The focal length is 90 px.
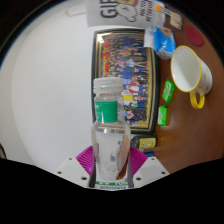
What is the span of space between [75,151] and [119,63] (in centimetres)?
67.8

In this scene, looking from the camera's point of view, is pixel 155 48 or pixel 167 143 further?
pixel 167 143

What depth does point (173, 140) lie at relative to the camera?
0.252 m

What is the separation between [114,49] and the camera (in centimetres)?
37.1

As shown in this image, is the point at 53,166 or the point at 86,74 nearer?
the point at 86,74

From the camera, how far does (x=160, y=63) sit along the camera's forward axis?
328 millimetres

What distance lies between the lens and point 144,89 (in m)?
0.394

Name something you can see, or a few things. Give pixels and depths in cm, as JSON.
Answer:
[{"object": "colourful poster", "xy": [125, 60], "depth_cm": 37.6}]

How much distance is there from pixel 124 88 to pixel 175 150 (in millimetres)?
356

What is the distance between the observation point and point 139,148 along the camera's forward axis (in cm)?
38.5

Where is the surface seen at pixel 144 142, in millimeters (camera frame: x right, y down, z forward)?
(152, 148, 379)

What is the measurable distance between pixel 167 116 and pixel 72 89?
0.522 m

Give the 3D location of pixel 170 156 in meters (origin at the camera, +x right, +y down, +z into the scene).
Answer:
(0.226, 0.176, 0.248)

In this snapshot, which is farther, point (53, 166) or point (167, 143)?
point (53, 166)

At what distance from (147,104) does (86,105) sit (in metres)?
0.339

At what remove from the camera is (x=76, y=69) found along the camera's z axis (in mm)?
443

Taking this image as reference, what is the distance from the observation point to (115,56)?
1.249ft

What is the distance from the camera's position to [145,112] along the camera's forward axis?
16.63 inches
